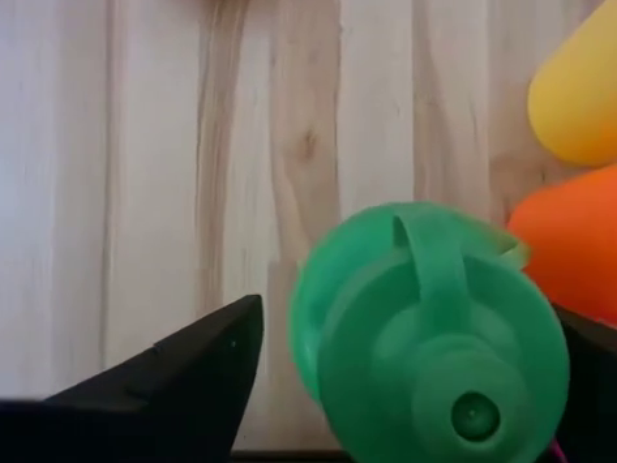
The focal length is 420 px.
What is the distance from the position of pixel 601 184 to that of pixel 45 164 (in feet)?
0.983

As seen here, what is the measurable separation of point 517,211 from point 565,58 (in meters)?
0.083

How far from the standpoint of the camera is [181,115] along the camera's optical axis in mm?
265

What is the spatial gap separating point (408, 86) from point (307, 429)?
0.215 meters

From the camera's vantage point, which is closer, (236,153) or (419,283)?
(419,283)

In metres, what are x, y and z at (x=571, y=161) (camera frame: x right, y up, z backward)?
(0.155, 0.042, -0.233)

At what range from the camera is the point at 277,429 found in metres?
0.252

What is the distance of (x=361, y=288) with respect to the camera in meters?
0.070

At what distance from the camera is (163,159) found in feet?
0.871

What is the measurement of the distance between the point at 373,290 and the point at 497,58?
236 millimetres

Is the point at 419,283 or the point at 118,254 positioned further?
the point at 118,254

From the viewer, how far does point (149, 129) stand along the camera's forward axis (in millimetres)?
267

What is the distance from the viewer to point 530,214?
21.4cm

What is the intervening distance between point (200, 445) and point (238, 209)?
0.193 metres

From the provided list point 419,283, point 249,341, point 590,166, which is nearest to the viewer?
point 419,283

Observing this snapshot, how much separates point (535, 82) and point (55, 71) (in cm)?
28.9

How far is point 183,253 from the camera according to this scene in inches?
10.32

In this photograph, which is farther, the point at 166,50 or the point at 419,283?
the point at 166,50

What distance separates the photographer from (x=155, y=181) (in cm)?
26.5

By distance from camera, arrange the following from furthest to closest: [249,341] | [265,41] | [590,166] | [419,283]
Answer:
1. [265,41]
2. [590,166]
3. [249,341]
4. [419,283]

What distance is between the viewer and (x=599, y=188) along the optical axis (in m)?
0.155

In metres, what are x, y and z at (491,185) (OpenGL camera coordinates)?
(0.110, 0.027, -0.245)

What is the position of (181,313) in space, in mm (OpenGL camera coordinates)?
(-75, -49, -261)
